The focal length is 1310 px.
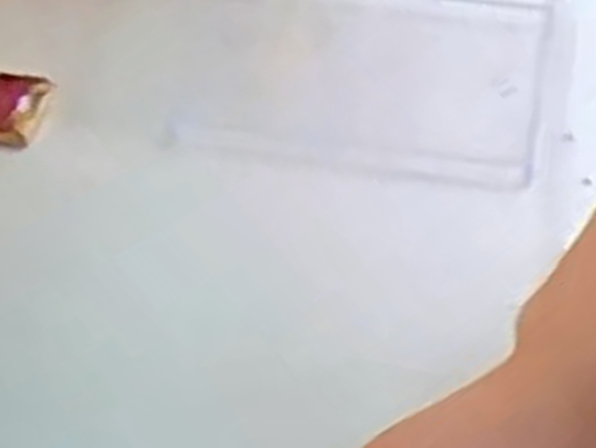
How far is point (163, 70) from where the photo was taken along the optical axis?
0.663 metres

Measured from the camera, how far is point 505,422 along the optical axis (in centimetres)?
38.5

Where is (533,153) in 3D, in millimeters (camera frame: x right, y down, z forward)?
(111, -33, 614)

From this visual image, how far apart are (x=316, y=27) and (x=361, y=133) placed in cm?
7.3

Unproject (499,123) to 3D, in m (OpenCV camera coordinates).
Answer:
(0.098, -0.049, 0.632)

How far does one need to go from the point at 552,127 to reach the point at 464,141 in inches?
1.66

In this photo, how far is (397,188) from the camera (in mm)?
614

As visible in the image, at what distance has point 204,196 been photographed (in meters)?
0.613

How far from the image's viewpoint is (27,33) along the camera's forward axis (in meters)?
0.681

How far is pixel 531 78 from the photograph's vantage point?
2.112ft

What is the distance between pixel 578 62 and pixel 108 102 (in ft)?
0.768

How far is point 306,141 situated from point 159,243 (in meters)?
0.085

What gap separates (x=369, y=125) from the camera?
24.89 inches

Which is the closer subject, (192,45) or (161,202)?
(161,202)

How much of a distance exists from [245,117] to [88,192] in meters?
0.085

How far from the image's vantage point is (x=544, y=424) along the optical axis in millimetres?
385

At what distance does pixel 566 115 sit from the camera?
0.629 m

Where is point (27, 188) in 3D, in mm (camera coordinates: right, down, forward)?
(-125, -16, 615)

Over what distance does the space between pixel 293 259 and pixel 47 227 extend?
0.112 meters
